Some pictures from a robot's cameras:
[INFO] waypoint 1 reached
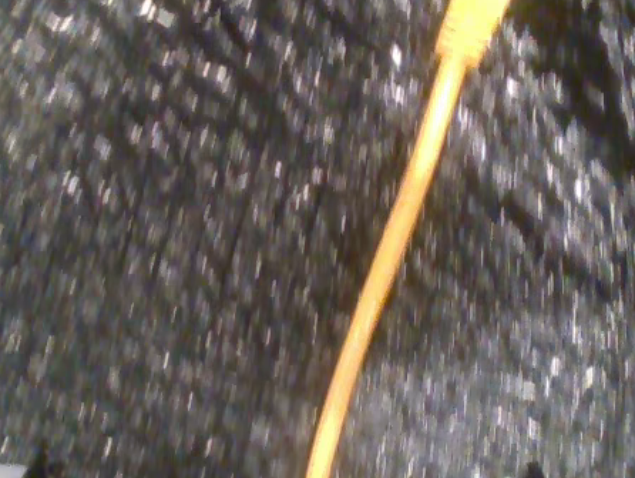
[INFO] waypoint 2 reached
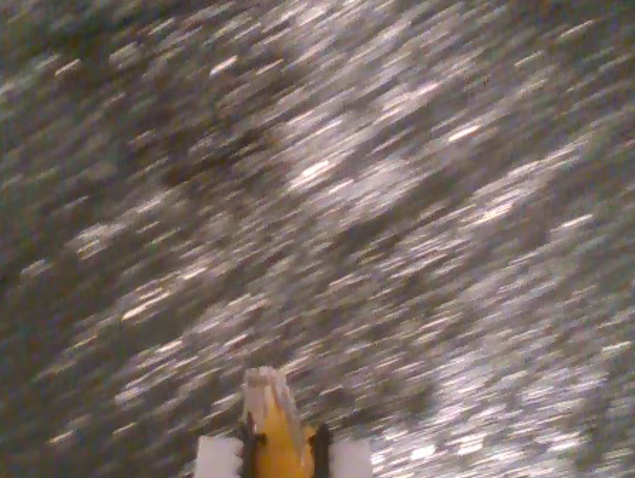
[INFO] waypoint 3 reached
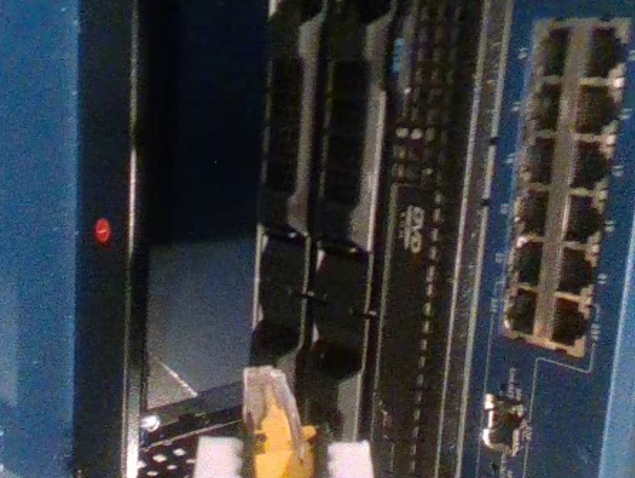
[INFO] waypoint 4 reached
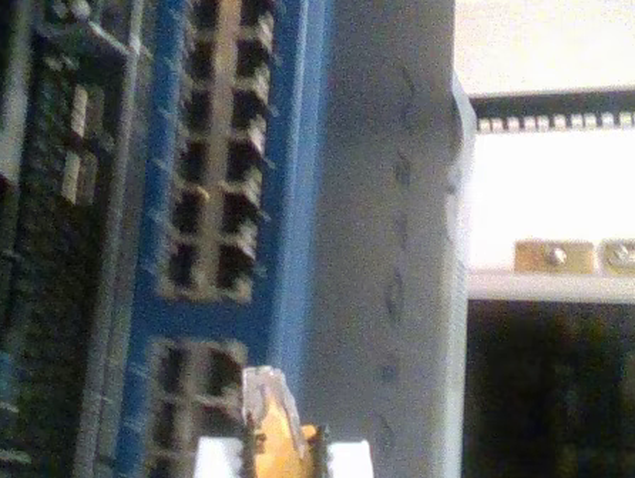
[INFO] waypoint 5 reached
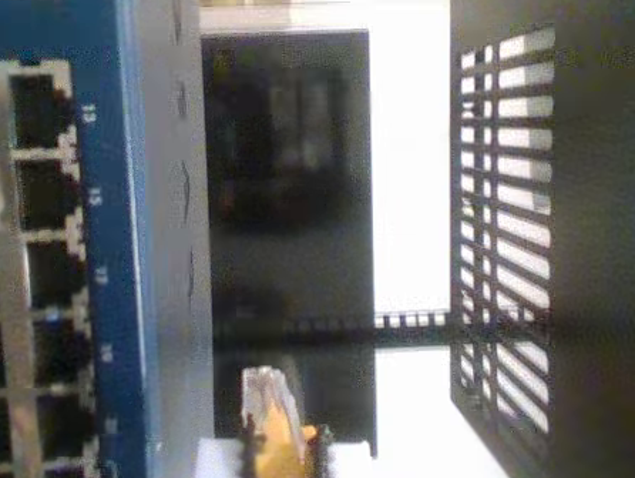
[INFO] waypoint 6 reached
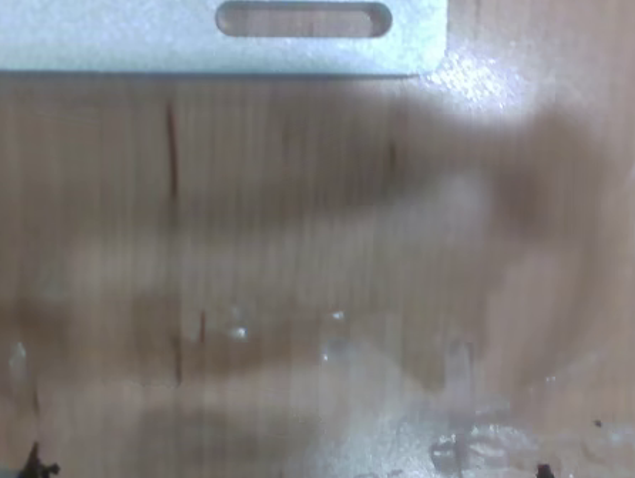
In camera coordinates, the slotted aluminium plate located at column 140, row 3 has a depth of 15.4 cm.
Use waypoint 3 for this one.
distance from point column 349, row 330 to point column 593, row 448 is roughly 8.1 cm
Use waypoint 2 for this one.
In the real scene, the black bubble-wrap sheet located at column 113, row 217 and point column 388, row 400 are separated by 8.2 cm, point to point.
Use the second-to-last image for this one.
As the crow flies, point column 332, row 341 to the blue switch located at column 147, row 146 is 74.2 cm.
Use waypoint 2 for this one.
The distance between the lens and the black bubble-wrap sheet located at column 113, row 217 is 20.3 cm.
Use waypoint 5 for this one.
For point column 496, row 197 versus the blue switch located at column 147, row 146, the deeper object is point column 496, row 197.
